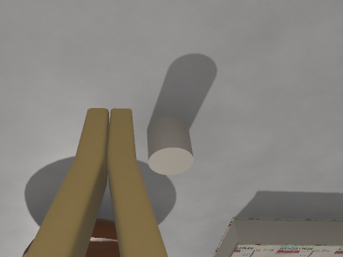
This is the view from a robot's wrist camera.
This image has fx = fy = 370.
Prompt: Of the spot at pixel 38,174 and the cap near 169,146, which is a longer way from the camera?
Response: The spot at pixel 38,174.

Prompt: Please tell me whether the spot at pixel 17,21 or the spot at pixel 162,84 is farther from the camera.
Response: The spot at pixel 162,84, I'd say.

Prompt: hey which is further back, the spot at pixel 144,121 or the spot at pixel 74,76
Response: The spot at pixel 144,121 is more distant.

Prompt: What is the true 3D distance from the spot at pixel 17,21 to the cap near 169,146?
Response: The distance is about 124 mm.

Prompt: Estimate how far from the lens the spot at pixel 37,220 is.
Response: It's about 366 mm away.

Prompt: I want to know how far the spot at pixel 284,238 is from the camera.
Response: Around 385 mm.

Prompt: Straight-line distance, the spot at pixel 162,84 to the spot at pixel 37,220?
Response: roughly 214 mm

